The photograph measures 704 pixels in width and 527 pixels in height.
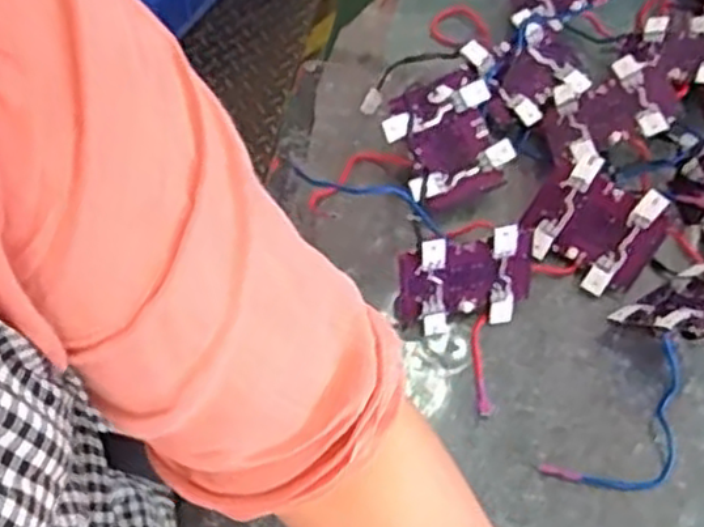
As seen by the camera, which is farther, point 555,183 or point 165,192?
point 555,183

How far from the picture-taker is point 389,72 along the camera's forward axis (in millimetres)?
781

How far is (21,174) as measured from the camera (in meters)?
0.203

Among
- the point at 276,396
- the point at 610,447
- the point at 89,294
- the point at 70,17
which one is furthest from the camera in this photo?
the point at 610,447

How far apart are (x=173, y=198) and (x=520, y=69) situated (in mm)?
553

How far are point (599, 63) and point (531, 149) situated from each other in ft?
0.430

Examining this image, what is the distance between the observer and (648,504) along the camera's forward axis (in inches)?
23.69

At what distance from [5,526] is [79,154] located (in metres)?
0.109

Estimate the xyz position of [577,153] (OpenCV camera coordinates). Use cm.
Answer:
(17.3, -8.4, 69.0)

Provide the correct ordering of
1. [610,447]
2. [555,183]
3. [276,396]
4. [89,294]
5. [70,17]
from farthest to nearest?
[555,183]
[610,447]
[276,396]
[89,294]
[70,17]

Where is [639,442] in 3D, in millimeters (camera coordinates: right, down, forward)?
(205, 129, 625)

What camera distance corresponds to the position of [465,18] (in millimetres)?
825

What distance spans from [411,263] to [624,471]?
0.692ft

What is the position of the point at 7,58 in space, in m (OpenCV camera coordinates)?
(-0.076, -0.045, 0.190)

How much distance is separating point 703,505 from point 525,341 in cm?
16.7

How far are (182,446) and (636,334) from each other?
44.8 cm

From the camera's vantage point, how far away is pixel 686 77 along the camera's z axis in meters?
0.725

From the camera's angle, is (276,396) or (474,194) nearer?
(276,396)

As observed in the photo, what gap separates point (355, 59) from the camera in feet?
2.633

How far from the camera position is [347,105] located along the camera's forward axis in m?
0.773

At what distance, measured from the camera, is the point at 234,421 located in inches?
12.08

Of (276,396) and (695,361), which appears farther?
(695,361)

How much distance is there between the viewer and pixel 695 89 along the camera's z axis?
73.3 centimetres
